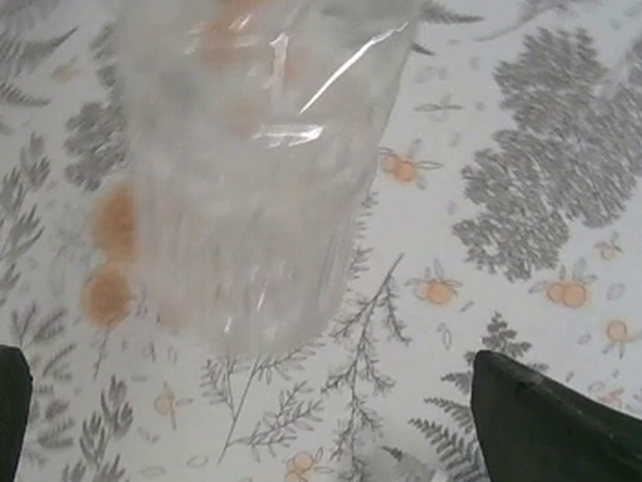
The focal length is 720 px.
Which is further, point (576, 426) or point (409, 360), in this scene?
point (409, 360)

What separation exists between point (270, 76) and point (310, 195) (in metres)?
0.062

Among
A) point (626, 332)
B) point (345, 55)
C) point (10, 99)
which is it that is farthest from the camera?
point (10, 99)

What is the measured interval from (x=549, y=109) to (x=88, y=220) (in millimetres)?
239

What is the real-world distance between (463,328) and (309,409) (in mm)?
84

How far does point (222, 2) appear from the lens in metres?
0.368

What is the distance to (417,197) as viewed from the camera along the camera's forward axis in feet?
1.172

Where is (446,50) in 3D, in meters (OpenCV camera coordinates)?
(0.060, -0.093, 0.363)

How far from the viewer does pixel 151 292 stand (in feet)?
1.214

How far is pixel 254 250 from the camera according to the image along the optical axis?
1.188ft

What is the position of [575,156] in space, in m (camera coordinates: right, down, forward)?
(0.117, -0.039, 0.350)

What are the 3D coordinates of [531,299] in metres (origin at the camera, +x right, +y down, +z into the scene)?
(0.097, 0.028, 0.346)

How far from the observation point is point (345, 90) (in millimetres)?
365

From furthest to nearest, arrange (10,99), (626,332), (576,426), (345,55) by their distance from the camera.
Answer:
(10,99) → (345,55) → (626,332) → (576,426)

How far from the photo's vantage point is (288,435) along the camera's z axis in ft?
1.159

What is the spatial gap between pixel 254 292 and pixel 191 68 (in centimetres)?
11.9

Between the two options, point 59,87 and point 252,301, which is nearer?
point 252,301

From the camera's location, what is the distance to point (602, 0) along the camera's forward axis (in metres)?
0.355

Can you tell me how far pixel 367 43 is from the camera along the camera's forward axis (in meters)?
0.368

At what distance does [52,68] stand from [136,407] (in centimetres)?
19.3

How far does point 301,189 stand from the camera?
14.25 inches

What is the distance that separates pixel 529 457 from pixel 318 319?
0.242 m
